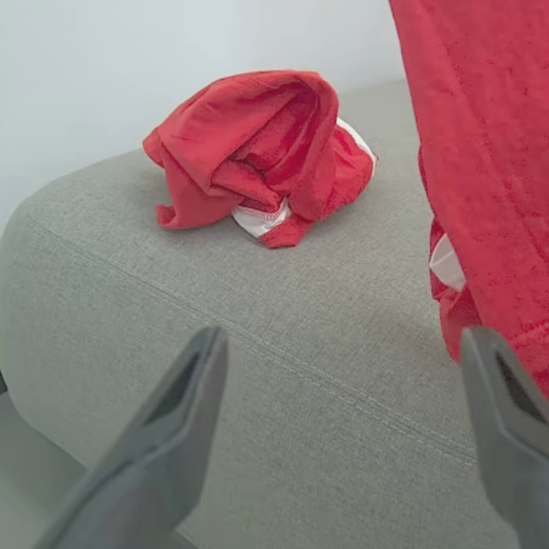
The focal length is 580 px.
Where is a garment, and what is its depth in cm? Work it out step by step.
Pixel: (266, 163)
Opposite edges: (159, 223), (337, 110)
Size in pixels = sqrt((337 - 159)**2 + (223 - 110)**2) = 211 px
Physical size ~ 16.9 cm
Distance from the camera = focal length * physical size / size in pixels = 580 * 16.9 / 211 = 46.5 cm
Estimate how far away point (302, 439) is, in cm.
39.9
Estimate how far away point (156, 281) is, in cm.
44.8
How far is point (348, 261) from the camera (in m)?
0.464
